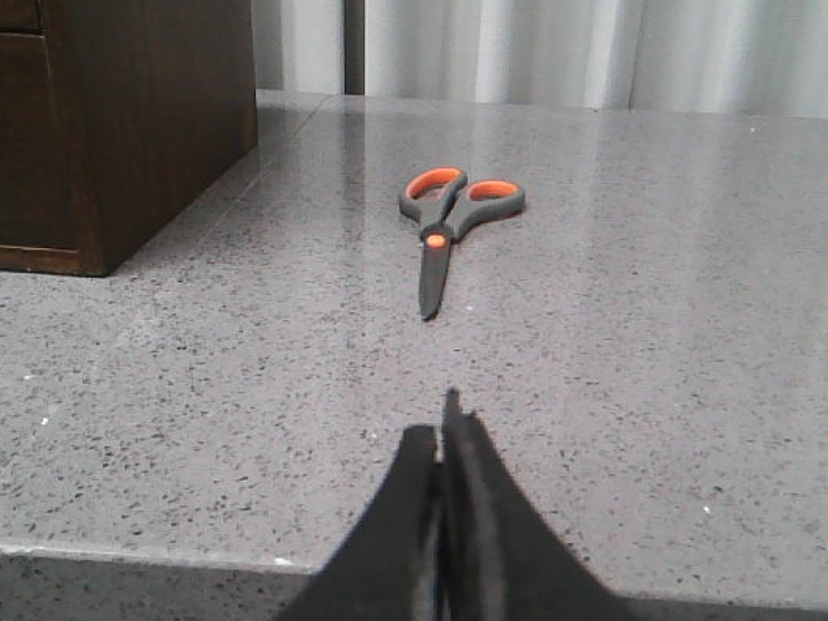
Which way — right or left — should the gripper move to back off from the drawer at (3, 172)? Right
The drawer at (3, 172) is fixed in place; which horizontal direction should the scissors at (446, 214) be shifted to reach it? Left
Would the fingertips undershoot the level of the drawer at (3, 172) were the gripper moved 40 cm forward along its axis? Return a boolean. False
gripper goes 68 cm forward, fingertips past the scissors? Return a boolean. True
